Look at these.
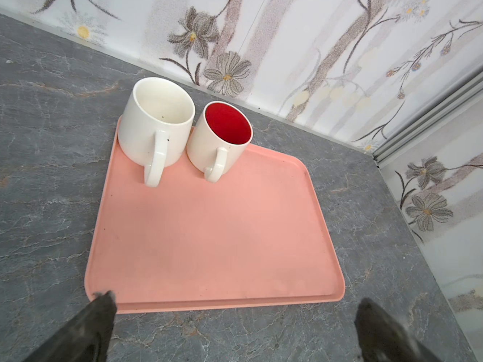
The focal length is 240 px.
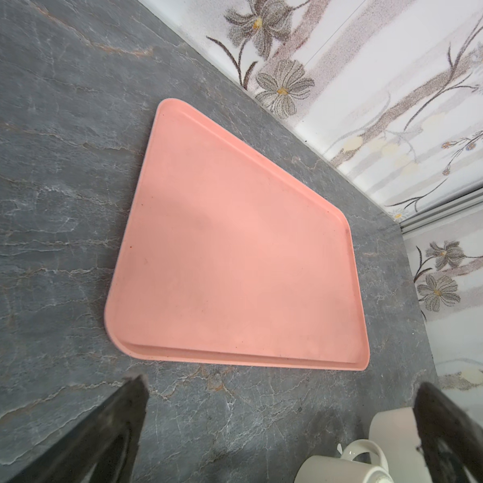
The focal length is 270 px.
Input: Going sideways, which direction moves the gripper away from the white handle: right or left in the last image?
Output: Left
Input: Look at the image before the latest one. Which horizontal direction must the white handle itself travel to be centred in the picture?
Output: Right
